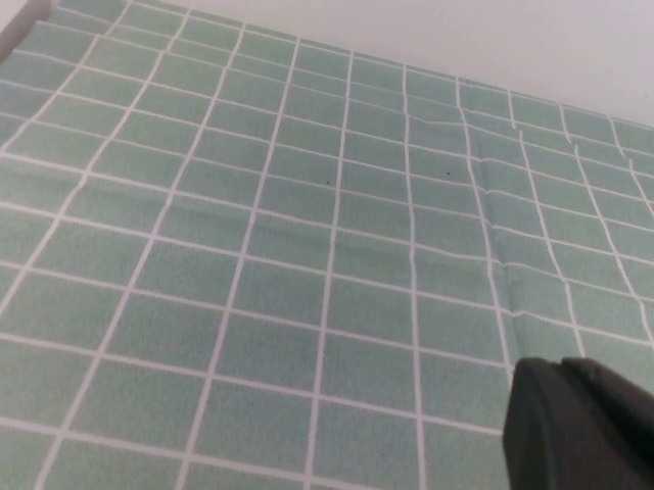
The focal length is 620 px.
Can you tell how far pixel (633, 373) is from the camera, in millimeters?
336mm.
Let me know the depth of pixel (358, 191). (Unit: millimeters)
401mm.
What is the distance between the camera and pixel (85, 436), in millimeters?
254mm.
